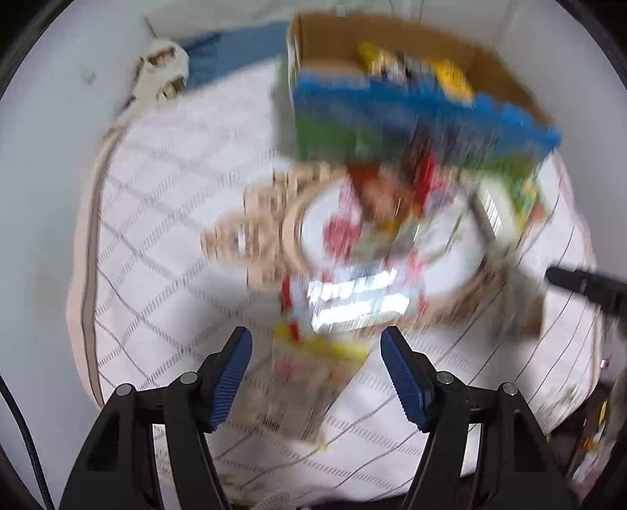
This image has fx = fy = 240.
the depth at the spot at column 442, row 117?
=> 14.5cm
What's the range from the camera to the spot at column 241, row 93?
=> 26.2cm
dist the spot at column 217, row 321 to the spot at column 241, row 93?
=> 29.5cm
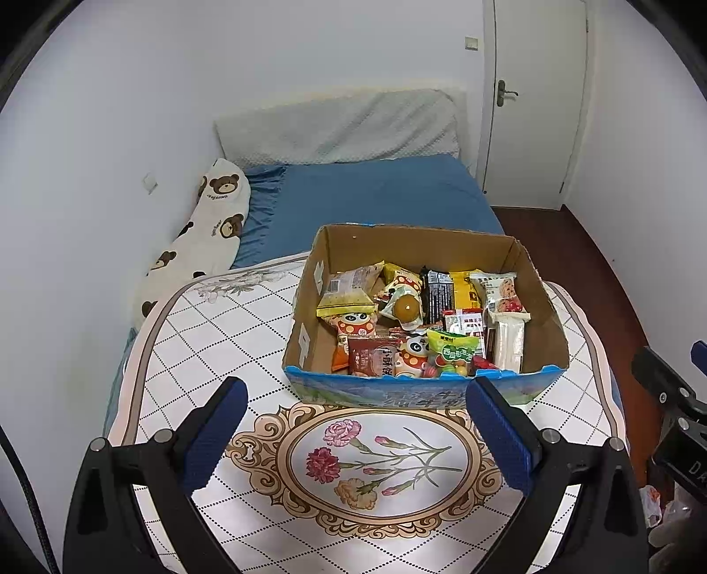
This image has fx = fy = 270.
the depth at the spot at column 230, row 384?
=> 9.5cm
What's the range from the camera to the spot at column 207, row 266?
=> 98.3cm
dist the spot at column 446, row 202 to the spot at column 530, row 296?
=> 93.6cm
